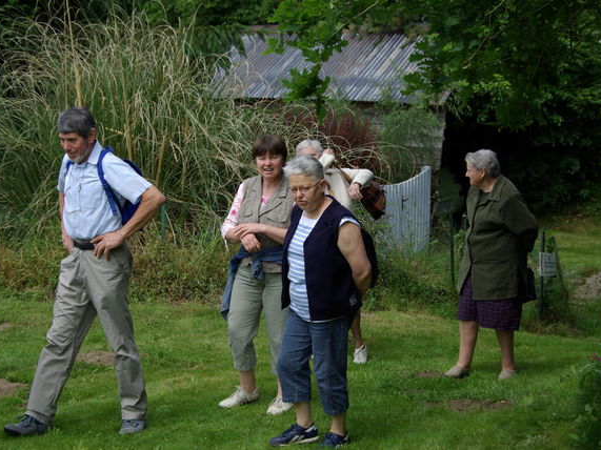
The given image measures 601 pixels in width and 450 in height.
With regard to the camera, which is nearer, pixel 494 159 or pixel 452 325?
pixel 494 159

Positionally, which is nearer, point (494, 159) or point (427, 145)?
point (494, 159)

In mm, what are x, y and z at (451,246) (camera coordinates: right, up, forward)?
(1835, -263, 11458)

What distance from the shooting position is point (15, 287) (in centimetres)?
1122

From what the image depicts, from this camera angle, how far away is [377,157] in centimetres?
1383

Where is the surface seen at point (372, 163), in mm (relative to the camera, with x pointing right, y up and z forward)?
(1098, 945, 14403)

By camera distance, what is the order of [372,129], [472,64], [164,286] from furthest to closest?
[372,129] → [164,286] → [472,64]

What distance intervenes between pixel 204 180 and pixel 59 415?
588 centimetres

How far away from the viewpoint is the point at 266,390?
23.5 ft

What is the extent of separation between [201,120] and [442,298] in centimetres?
394

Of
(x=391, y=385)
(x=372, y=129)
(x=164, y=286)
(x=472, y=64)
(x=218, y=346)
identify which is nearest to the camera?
(x=472, y=64)

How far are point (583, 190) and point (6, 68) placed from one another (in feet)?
46.1

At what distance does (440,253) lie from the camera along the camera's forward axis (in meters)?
12.5

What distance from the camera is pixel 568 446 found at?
18.3ft

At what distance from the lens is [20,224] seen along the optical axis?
1210cm

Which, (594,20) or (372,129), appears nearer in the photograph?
(594,20)

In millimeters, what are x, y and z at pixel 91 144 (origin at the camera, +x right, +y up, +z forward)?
(-1360, 523, 6076)

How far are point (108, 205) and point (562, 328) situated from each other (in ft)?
21.4

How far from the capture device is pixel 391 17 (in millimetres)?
5807

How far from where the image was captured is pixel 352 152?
13774 mm

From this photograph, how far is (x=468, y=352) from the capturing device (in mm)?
7730

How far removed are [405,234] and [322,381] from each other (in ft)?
26.4

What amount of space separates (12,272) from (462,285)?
5.98 m
